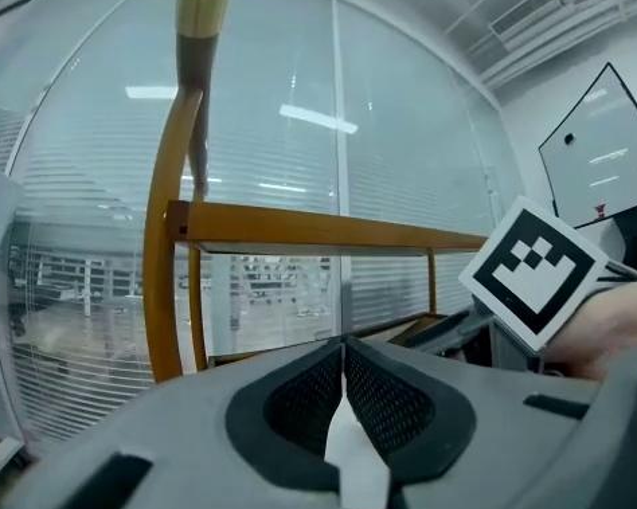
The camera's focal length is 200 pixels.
As seen in the photo, which lies farther from the camera: point (x=254, y=296) or point (x=325, y=395)? Tell me briefly.
Answer: Point (x=254, y=296) is farther.
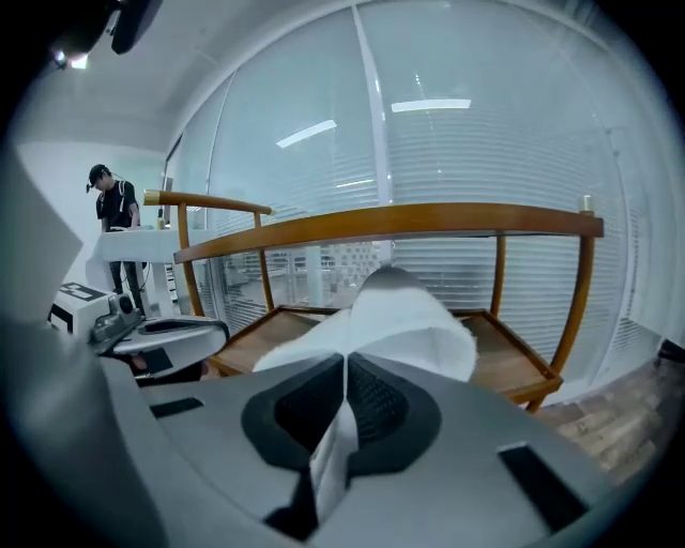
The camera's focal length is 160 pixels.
As seen in the photo, which lies farther from the camera: point (x=263, y=229) or point (x=426, y=250)? Tell me briefly.
Answer: Point (x=426, y=250) is farther.
